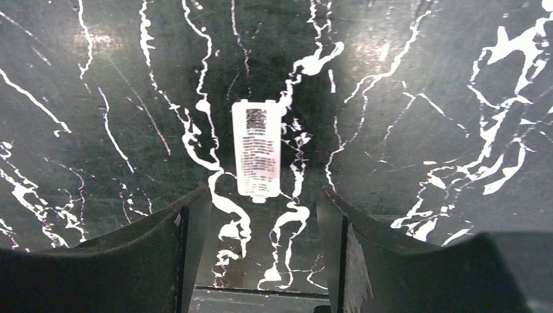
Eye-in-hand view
Prompt: Given 25 centimeters, is the spot at pixel (522, 121) nearer the camera than that? Yes or no?
Response: Yes.

Prompt: Say which is nearer to the lens: the spot at pixel (278, 162) or the spot at pixel (88, 249). Use a full sentence.
Response: Out of the spot at pixel (278, 162) and the spot at pixel (88, 249), closest to the camera is the spot at pixel (88, 249).

Prompt: How far does the spot at pixel (364, 208) lie from the point of view of this shot in centimeters? Use a full sentence.
Response: The picture puts the spot at pixel (364, 208) at a depth of 18.0 centimeters.

Prompt: how far away is the spot at pixel (102, 96) from the camera in this shot
(Unit: centimeters) Use a full sentence.
Response: Relative to the camera, the spot at pixel (102, 96) sits at a depth of 14.1 centimeters.

Prompt: Find the distance between the spot at pixel (179, 120) and the camera. (Unit: centimeters) Use a full sentence.
Response: Along the camera's viewing axis, the spot at pixel (179, 120) is 14.7 centimeters out.

Prompt: Range to the spot at pixel (118, 211) in centimeters? Use a full sentence.
Response: From where the picture was taken, the spot at pixel (118, 211) is about 19.4 centimeters away.

Prompt: How far is the spot at pixel (102, 96) away from the spot at pixel (179, 120) in centimeters? Use a full sentence.
Response: The segment joining the spot at pixel (102, 96) and the spot at pixel (179, 120) has a length of 3.9 centimeters.

Prompt: If you measured straight from the spot at pixel (88, 249) to the spot at pixel (364, 208) with a ruler, what would you get in centimeters? Use a full sentence.
Response: The distance of the spot at pixel (88, 249) from the spot at pixel (364, 208) is about 15.2 centimeters.

